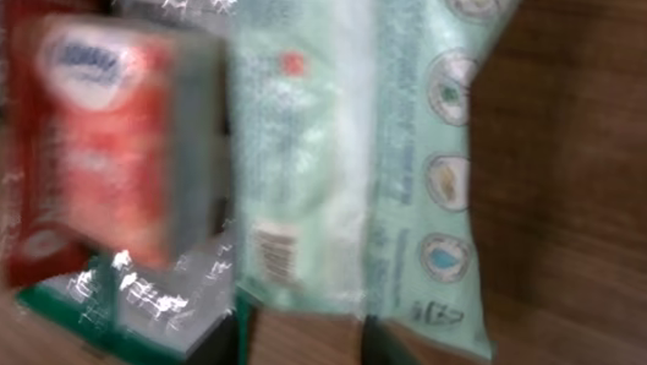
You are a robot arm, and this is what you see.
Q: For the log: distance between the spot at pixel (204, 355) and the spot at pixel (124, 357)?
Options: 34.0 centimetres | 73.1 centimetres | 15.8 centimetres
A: 15.8 centimetres
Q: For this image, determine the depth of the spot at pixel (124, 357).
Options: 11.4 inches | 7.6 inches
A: 7.6 inches
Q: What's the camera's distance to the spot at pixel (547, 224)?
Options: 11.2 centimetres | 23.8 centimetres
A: 11.2 centimetres
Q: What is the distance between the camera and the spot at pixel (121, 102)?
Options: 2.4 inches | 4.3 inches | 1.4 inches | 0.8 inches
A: 4.3 inches
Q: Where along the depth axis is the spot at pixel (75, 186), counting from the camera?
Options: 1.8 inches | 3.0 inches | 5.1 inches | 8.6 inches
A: 5.1 inches
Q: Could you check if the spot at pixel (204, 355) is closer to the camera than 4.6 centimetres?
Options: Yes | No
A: No
